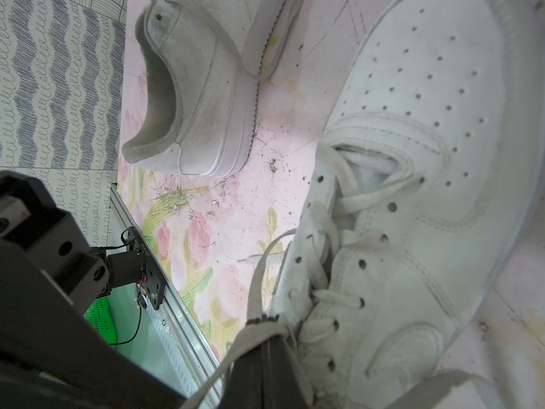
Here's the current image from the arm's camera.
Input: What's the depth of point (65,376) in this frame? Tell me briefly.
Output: That's 2.3 inches.
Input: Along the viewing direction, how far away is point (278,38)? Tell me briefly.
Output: 8.4 inches from the camera.
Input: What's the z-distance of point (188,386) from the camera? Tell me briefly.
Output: 14.9 inches, roughly.
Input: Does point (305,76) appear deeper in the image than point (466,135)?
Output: Yes.
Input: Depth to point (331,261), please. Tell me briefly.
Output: It's about 4.0 inches away.
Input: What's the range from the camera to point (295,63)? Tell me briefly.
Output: Around 8.1 inches.
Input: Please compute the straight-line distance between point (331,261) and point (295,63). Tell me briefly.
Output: ~6.9 inches
